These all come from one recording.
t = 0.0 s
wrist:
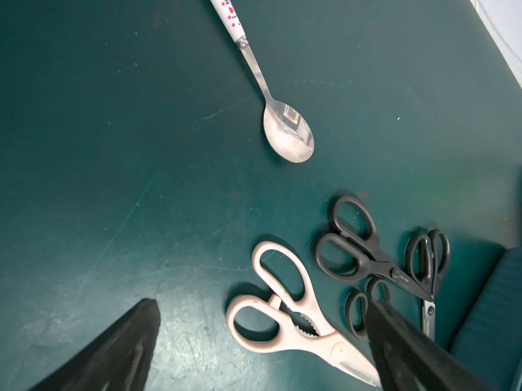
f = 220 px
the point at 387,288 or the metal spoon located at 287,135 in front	metal spoon located at 287,135
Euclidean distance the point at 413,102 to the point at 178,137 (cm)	25.2
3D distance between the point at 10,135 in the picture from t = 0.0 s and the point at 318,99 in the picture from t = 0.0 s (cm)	20.7
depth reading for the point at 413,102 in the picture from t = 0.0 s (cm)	24.1
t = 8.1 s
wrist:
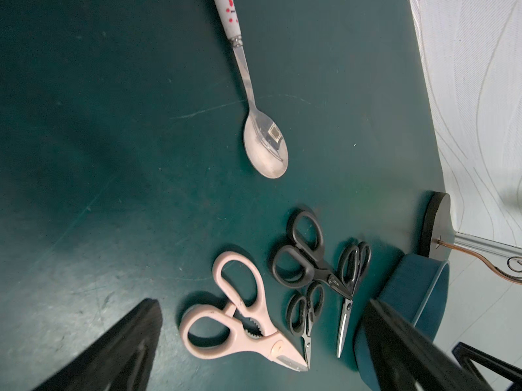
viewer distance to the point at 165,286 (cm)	15.2
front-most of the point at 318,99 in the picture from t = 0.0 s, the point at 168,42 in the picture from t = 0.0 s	point at 168,42 in the picture from t = 0.0 s
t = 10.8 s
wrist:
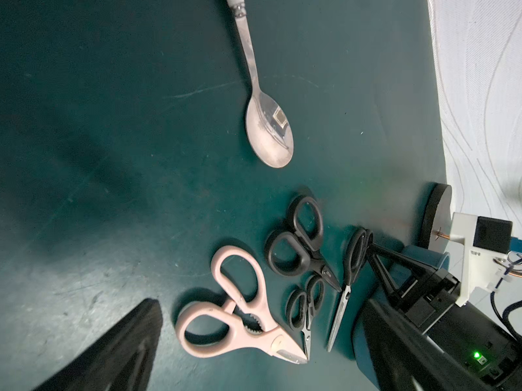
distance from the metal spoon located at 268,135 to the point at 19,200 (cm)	12.7
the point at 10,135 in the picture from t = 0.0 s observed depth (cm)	11.9
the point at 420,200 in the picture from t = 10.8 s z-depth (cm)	43.4
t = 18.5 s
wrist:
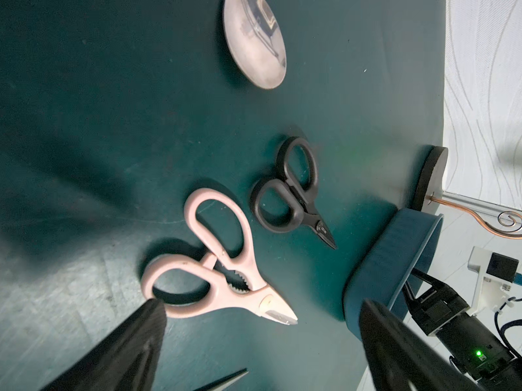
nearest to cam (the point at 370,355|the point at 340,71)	point at 370,355
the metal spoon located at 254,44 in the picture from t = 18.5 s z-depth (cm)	11.2
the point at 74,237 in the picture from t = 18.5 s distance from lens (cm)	9.9
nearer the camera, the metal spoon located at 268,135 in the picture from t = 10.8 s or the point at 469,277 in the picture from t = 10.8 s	metal spoon located at 268,135 in the picture from t = 10.8 s
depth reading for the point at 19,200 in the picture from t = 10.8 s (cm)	9.3
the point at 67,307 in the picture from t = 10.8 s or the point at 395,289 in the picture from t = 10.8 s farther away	point at 395,289 in the picture from t = 10.8 s
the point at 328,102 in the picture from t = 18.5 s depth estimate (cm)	18.7
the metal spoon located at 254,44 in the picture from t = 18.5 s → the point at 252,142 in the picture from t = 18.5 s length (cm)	5.3
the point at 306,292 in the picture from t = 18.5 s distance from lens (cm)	26.3
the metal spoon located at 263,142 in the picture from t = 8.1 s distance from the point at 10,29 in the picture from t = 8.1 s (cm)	13.1
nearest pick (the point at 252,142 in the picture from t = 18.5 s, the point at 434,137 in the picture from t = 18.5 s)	point at 252,142 in the picture from t = 18.5 s
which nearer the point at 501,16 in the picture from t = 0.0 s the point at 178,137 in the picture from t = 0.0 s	point at 178,137 in the picture from t = 0.0 s
